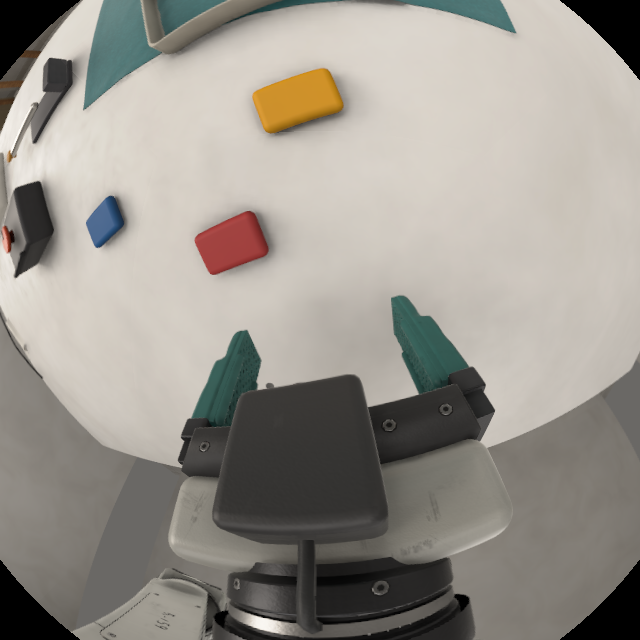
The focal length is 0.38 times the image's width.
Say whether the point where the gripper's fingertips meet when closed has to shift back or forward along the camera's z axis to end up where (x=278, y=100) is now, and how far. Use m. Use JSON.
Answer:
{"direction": "back", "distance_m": 0.042}

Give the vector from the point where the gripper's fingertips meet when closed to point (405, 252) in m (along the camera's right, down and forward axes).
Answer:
(0.069, -0.063, 0.025)

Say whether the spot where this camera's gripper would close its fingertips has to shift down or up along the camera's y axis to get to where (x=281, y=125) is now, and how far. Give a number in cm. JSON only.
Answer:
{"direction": "up", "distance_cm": 14.3}

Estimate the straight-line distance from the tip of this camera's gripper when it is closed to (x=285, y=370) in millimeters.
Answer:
121

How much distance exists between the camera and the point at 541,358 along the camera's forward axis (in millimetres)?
229

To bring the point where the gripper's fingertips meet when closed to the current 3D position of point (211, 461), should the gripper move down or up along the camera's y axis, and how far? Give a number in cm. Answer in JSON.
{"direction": "down", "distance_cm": 3.8}

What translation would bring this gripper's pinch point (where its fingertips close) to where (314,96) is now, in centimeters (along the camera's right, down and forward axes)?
(-0.5, -15.9, -4.5)

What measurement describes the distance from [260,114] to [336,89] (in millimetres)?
56

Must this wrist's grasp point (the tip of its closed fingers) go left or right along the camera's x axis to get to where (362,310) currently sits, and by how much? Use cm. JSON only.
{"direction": "right", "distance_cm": 3.7}

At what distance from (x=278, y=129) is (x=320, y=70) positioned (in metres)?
0.056

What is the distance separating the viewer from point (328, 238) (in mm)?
183

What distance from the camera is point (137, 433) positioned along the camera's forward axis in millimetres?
447

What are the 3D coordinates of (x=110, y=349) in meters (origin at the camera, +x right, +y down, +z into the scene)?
(-0.338, 0.048, 0.283)

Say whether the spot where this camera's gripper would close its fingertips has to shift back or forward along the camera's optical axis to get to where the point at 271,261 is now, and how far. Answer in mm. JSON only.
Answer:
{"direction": "forward", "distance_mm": 38}

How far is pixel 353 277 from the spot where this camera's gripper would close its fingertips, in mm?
65

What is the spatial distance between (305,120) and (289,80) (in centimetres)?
3.5

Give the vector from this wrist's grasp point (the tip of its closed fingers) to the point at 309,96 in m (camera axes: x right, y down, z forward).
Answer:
(-0.008, -0.159, -0.045)

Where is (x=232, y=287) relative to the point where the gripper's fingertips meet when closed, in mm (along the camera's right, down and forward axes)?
(-82, -38, 54)

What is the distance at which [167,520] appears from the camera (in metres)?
1.622

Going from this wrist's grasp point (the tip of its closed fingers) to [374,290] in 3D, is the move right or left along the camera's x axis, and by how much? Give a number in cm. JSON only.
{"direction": "right", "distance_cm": 4.6}
